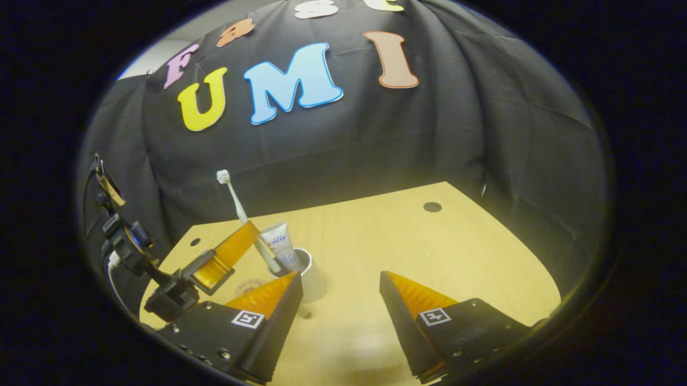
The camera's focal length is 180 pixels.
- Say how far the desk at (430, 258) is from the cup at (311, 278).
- About 229 millimeters.
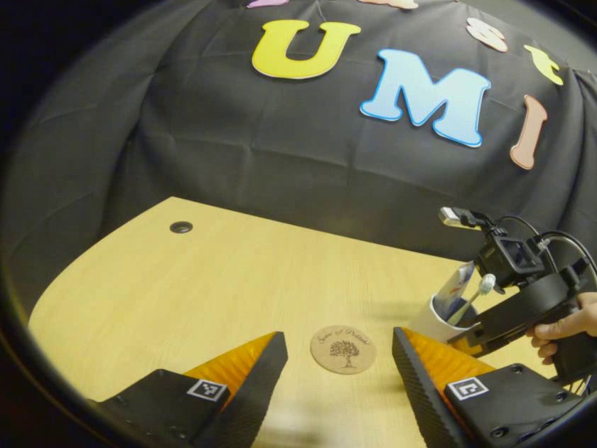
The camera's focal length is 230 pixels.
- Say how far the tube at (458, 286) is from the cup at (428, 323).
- About 71 millimeters.
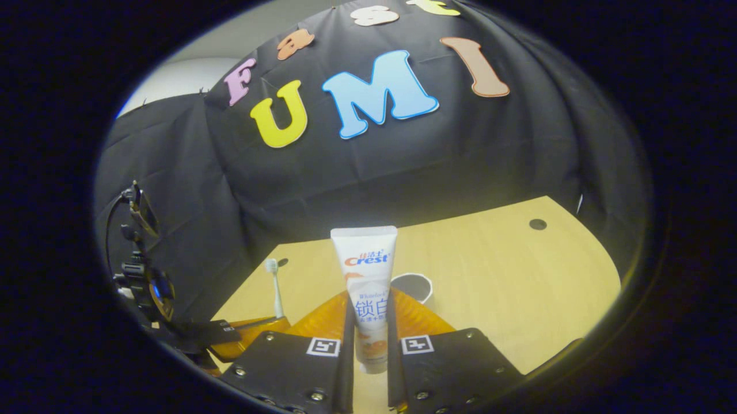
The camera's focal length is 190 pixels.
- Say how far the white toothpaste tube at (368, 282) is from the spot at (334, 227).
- About 642 millimeters.
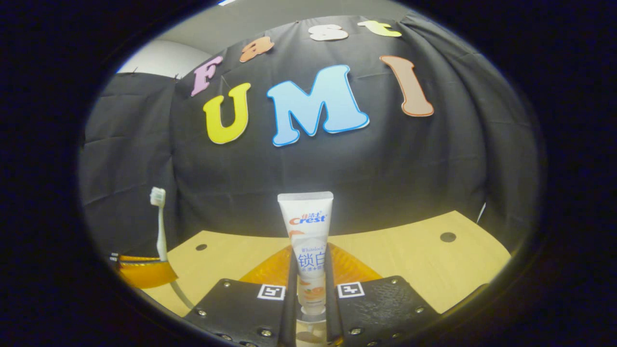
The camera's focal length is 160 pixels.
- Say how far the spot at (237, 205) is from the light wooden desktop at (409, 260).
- About 654 millimeters.
